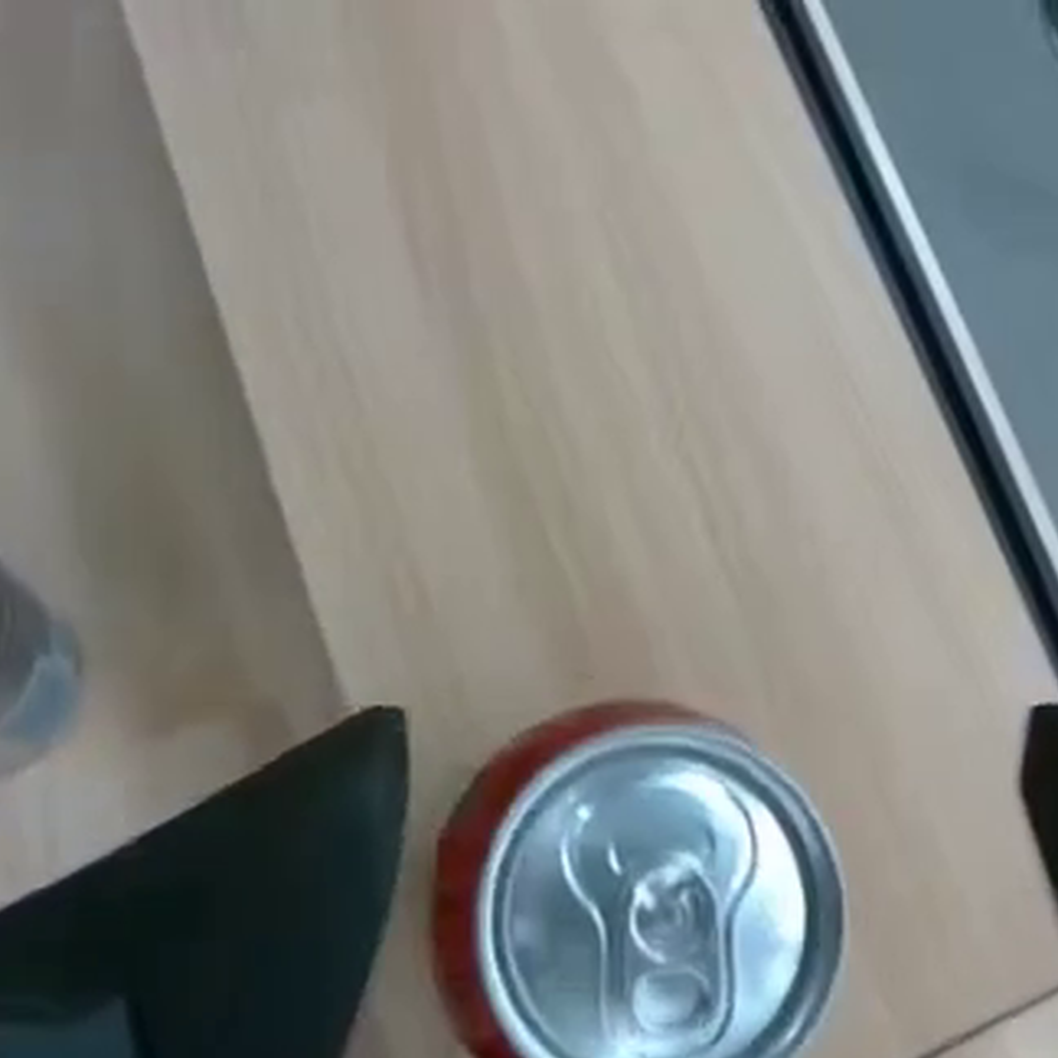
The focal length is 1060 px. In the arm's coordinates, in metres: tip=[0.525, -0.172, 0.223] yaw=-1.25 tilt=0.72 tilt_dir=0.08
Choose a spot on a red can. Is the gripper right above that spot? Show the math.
Red can: pixel (644, 909)
Going straight down, the gripper lands at: (649, 810)
Error right in the image ≈ 0.000 m
Error up in the image ≈ -0.014 m
Image right, in the arm's axes = (cos(yaw), sin(yaw)) = (cos(-1.25), sin(-1.25)) = (0.315, -0.949)
Image up, in the arm's axes = (-sin(yaw), cos(yaw)) = (0.949, 0.315)
Move = error right × image right + error up × image up = 0.000 × (0.315, -0.949) + (-0.014) × (0.949, 0.315) = (-0.013, -0.004) m
Target = tip + move = (0.525, -0.172) + (-0.013, -0.004) = (0.512, -0.176) m
Distance to move = √((-0.013)² + (-0.004)²) = 0.014 m
Lined up (within 0.02 m)? 0.014 < 0.02, so yes
